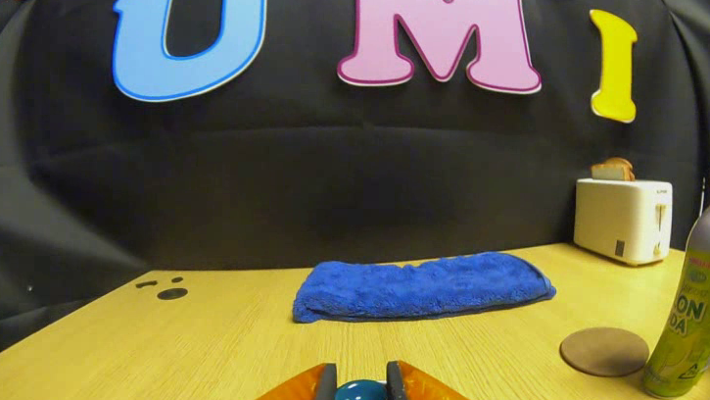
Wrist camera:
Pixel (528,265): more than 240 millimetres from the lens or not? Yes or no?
yes
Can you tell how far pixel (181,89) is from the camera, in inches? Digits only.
16.5
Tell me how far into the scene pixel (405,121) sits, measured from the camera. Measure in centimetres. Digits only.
47.7
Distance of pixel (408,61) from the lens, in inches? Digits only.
17.6
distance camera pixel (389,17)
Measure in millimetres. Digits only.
426
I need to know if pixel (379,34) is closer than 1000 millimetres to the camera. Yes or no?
yes
